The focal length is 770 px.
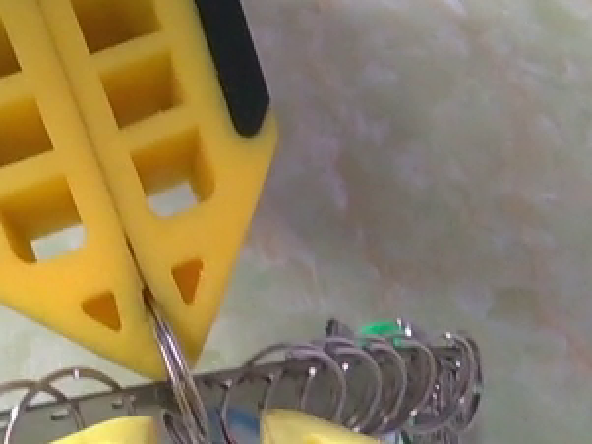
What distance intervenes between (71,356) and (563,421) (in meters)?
0.162

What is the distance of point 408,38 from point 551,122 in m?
0.070

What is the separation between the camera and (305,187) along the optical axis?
0.299m

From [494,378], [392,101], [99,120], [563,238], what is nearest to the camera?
[99,120]

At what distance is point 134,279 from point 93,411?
0.026 m

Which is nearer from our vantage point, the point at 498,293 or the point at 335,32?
the point at 498,293

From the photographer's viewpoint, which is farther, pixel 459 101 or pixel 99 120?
pixel 459 101

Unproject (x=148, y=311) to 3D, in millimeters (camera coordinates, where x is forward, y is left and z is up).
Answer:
(106, 21, -12)

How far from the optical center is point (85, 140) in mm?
100

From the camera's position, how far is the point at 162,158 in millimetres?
108

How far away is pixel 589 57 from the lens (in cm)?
35.0

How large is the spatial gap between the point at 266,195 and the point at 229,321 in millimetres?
53

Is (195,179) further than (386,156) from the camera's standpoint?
No

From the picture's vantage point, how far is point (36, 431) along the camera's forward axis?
0.117 meters

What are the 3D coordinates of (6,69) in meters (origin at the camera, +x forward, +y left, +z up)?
(0.103, 0.041, 0.021)

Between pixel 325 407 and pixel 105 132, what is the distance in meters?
0.064

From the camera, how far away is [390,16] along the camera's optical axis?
1.146 ft

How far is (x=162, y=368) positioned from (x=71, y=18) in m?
0.050

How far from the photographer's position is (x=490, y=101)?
0.331m

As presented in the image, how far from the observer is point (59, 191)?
10.3 centimetres

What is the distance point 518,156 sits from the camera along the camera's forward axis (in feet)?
1.044

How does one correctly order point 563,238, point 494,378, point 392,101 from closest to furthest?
point 494,378, point 563,238, point 392,101

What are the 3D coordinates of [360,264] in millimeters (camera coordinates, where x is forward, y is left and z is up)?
(286, -23, -15)
